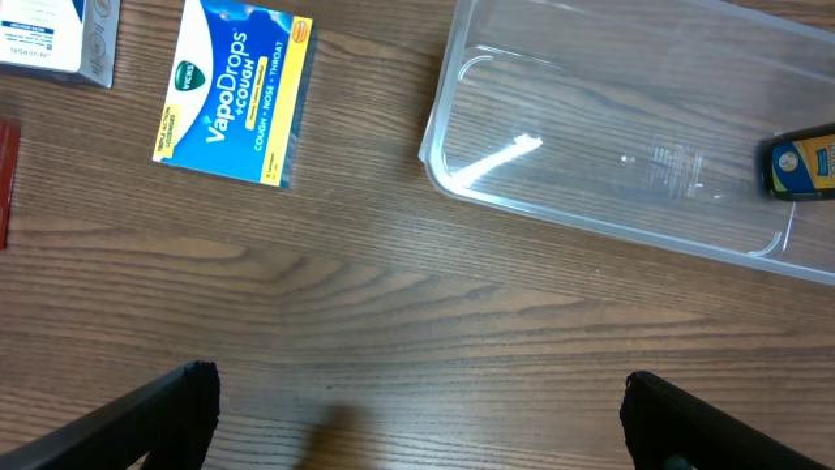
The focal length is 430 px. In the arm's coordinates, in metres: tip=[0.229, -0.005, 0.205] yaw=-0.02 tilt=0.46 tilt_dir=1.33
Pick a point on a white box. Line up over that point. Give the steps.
White box: pixel (56, 31)
Where the gripper would land: (385, 278)
Gap right in the image ≈ -0.199 m
Gap up in the image ≈ 0.152 m
Image right, in the arm's axes = (cos(yaw), sin(yaw)) = (cos(-0.02), sin(-0.02)) = (1.000, -0.020)
Image up, in the arm's axes = (-sin(yaw), cos(yaw)) = (0.020, 1.000)
Move = gap right × image right + gap up × image up = -0.199 × (1.000, -0.020) + 0.152 × (0.020, 1.000) = (-0.196, 0.156) m
Goal = tip + move = (0.229, -0.005) + (-0.196, 0.156) = (0.033, 0.151) m
Length of the move = √((-0.196)² + 0.156²) = 0.251 m
Lined up before the move (within 0.02 m)? 0.251 ≥ 0.02, so no
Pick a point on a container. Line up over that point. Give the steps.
Container: pixel (616, 99)
Where the gripper would land: (385, 278)
Gap right in the image ≈ 0.175 m
Gap up in the image ≈ 0.138 m
Image right, in the arm's axes = (cos(yaw), sin(yaw)) = (cos(-0.02), sin(-0.02)) = (1.000, -0.020)
Image up, in the arm's axes = (-sin(yaw), cos(yaw)) = (0.020, 1.000)
Move = gap right × image right + gap up × image up = 0.175 × (1.000, -0.020) + 0.138 × (0.020, 1.000) = (0.178, 0.135) m
Goal = tip + move = (0.229, -0.005) + (0.178, 0.135) = (0.407, 0.130) m
Length of the move = √(0.178² + 0.135²) = 0.223 m
Lined up before the move (within 0.02 m)? 0.223 ≥ 0.02, so no
